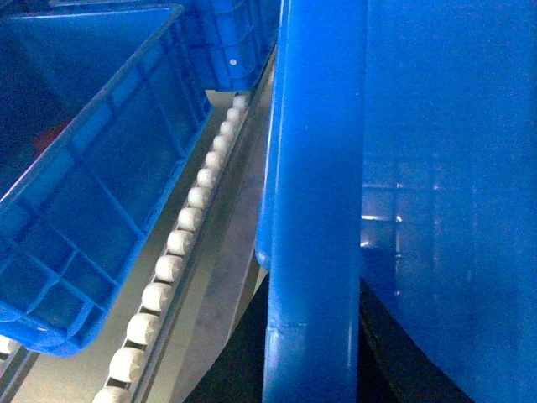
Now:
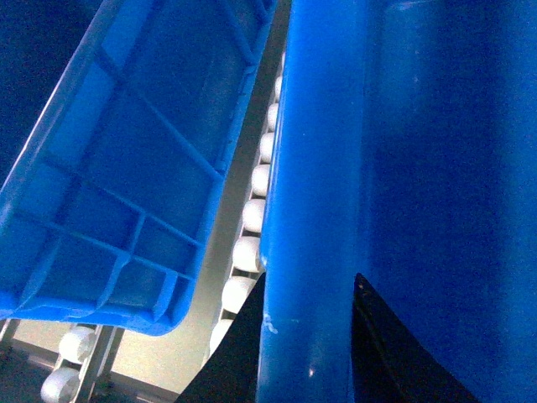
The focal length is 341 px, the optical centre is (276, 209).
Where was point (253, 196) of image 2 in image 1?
[168, 253]
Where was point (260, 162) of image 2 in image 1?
[177, 228]
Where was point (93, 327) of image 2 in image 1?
[2, 358]
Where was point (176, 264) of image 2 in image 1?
[94, 296]
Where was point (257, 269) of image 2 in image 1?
[161, 309]
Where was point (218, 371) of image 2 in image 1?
on the gripper
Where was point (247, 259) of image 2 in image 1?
[155, 300]
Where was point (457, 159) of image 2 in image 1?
hidden
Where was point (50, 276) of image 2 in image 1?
out of view
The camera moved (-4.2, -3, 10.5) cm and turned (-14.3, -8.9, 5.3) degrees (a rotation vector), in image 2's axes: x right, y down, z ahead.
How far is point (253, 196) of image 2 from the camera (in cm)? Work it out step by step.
Match in image 1: (168, 253)
Lens distortion: small
With the camera's turn undone = (168, 253) rotated by (14.3, 8.9, -5.3) degrees = (225, 174)
Disparity in x = 225 - 253 = -28 px
Pixels from centre = 225 - 276 = -51 px
Depth = (focal length * move right - pixels from centre * move ahead) / disparity = (341 * (-4.2) - (-51) * 10.5) / (-28) = (-1432.2 - (-535.5)) / (-28) = -896.7 / (-28) = 32.0 cm
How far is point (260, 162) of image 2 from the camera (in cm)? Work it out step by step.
Match in image 1: (177, 228)
Lens distortion: small
With the camera's turn undone = (177, 228) rotated by (14.3, 8.9, -5.3) degrees = (230, 149)
Disparity in x = 230 - 260 = -30 px
Pixels from centre = 230 - 276 = -46 px
Depth = (focal length * move right - pixels from centre * move ahead) / disparity = (341 * (-4.2) - (-46) * 10.5) / (-30) = (-1432.2 - (-483)) / (-30) = -949.2 / (-30) = 31.6 cm
